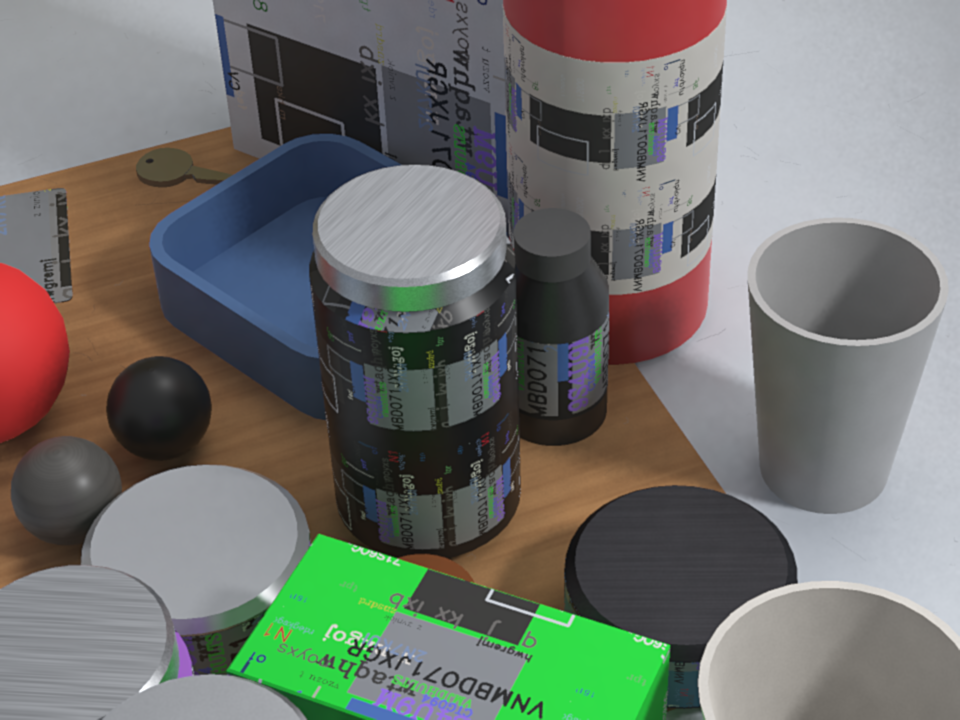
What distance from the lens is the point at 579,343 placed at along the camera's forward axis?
76.4cm

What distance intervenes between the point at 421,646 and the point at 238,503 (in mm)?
133

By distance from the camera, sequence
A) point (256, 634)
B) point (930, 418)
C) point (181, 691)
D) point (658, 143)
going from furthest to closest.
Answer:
point (930, 418), point (658, 143), point (256, 634), point (181, 691)

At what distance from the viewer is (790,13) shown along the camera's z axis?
1.039 m

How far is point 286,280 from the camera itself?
0.879 m

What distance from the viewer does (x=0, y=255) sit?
0.903 meters

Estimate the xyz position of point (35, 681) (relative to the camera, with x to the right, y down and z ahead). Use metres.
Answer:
(-0.127, 0.092, 0.552)

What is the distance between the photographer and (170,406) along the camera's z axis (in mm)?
773

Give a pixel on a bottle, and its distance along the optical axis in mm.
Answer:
(560, 329), 757 mm

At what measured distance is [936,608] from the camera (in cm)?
73.3

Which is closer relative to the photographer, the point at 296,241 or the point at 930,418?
the point at 930,418

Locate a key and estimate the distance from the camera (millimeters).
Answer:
[173,169], 943 millimeters

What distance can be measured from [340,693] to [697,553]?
0.158 metres

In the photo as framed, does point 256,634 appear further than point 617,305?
No

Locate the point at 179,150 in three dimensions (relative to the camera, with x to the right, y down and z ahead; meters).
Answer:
(-0.148, -0.103, 0.954)

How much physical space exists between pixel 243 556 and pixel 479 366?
114mm

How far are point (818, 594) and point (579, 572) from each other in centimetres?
10.1

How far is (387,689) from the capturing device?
2.023ft

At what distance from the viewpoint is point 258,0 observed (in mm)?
884
